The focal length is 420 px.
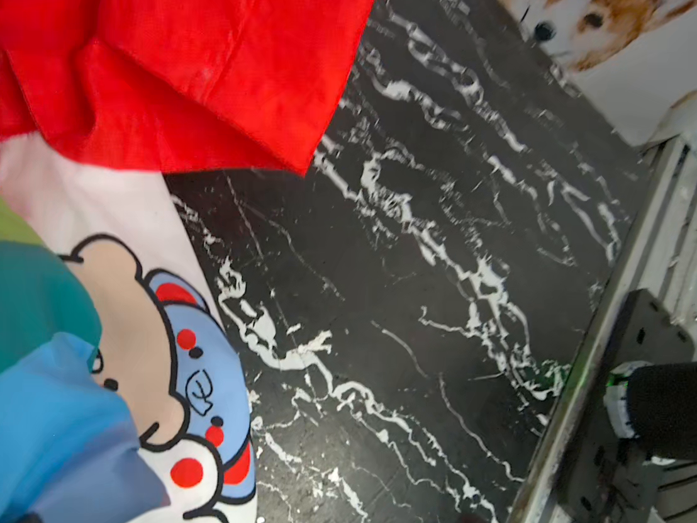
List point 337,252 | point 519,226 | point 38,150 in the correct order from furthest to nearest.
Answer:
point 519,226 > point 337,252 > point 38,150

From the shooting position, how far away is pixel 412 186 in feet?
1.099

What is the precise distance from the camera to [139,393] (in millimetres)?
177

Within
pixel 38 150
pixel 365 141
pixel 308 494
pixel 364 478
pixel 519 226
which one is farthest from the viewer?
pixel 519 226

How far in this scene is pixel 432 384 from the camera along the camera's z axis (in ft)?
0.964

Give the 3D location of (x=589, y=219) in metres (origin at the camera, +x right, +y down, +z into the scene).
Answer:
(0.201, -0.032, 0.427)

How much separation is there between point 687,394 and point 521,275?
118mm

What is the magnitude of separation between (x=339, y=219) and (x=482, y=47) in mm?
230

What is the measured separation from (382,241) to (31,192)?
21.5cm

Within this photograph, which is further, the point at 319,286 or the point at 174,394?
the point at 319,286

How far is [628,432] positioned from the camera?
1.127 feet

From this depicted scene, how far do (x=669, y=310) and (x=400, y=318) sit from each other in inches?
11.04

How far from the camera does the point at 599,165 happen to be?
456mm

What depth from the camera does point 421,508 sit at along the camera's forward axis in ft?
0.864

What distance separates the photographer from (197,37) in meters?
0.172

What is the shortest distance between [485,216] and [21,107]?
1.044 ft

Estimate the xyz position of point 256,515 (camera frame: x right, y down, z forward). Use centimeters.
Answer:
(-4.9, 12.6, 21.0)

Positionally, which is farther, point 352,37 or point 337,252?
point 337,252

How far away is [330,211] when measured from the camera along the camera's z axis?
29.2 cm

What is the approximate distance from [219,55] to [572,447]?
0.334m

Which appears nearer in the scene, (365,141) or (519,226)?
(365,141)

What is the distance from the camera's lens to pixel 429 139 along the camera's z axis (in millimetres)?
358

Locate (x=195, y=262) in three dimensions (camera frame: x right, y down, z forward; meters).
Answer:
(-0.081, 0.000, 0.214)
